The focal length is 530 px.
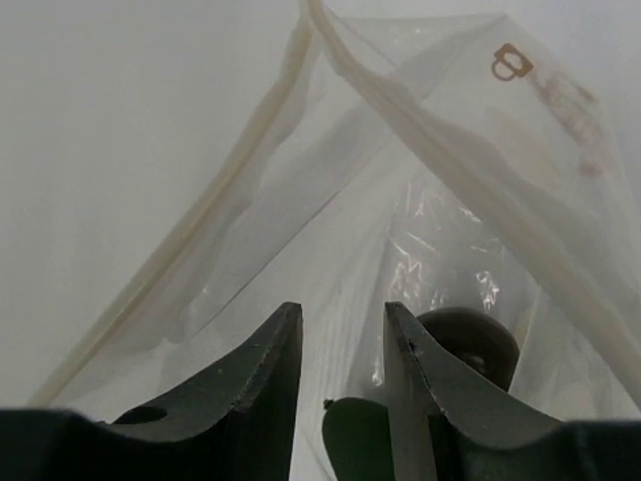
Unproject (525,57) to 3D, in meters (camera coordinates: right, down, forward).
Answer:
(0.108, -0.097, 0.272)

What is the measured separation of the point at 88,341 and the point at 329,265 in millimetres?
192

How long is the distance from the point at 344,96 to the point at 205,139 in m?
0.099

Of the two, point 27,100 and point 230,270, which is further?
point 27,100

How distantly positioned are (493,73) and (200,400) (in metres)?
0.253

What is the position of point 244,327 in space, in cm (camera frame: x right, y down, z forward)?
(-4.6, 5.4, 33.2)

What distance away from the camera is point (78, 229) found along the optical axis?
39.2 cm

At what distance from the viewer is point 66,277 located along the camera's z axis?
0.394 metres

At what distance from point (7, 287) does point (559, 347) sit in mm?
393

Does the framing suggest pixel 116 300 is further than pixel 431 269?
Yes

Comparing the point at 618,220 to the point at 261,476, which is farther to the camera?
the point at 618,220

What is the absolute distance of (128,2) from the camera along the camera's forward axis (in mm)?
387

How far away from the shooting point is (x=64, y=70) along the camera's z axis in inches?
16.06

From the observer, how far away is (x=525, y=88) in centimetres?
27.1

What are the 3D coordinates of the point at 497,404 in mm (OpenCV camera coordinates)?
(27, 25, 78)

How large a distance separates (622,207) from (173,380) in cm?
28.5

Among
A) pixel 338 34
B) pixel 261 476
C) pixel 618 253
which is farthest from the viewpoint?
pixel 338 34

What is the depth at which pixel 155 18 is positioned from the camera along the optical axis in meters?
0.376

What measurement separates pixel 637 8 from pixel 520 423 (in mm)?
267

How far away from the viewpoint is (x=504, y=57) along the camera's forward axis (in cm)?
27.7

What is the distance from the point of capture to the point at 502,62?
0.277 m

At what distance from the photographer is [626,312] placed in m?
0.239

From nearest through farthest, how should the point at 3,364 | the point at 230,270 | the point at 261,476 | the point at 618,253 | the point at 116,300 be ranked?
1. the point at 261,476
2. the point at 618,253
3. the point at 230,270
4. the point at 116,300
5. the point at 3,364
